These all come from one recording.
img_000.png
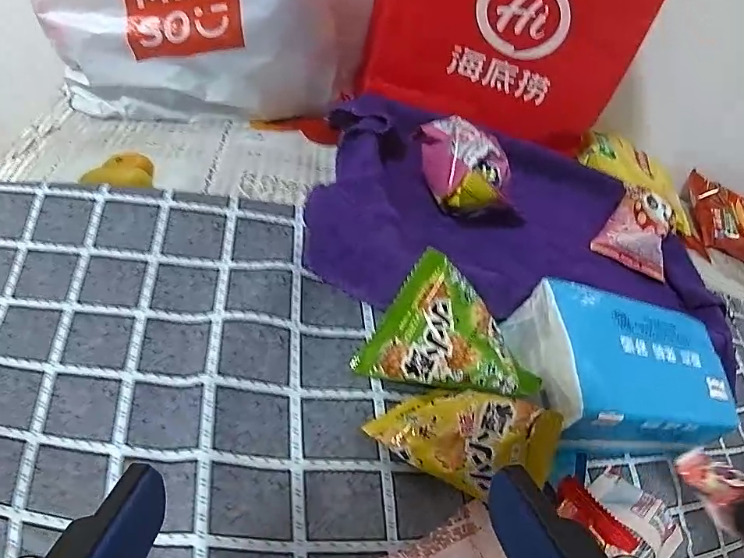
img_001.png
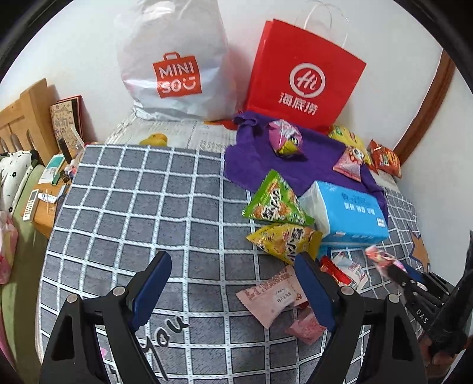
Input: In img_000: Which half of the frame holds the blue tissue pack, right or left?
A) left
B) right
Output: B
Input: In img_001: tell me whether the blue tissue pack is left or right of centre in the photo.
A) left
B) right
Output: B
